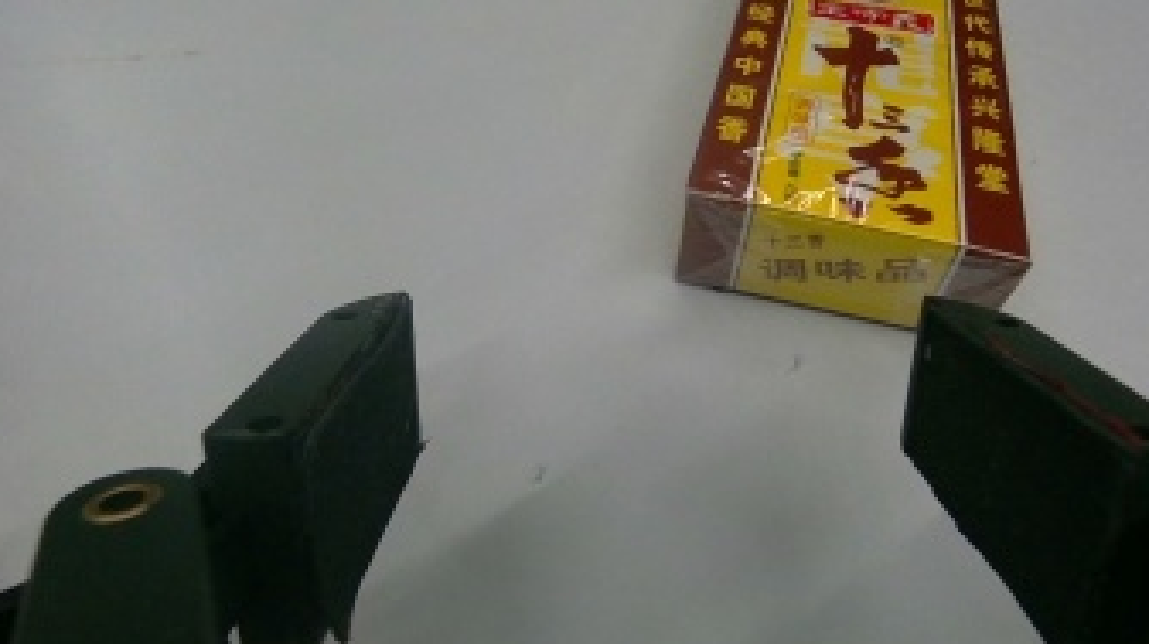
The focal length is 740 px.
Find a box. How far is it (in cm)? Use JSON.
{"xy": [854, 189], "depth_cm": 13.1}
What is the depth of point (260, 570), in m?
0.07
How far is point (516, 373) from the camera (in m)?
0.14
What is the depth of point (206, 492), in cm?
6.6
